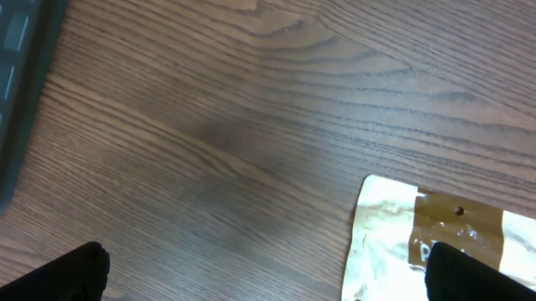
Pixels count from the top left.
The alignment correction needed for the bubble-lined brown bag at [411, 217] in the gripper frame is 12.3 cm right and 8.4 cm down.
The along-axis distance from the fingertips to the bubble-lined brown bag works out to 12.9 cm.
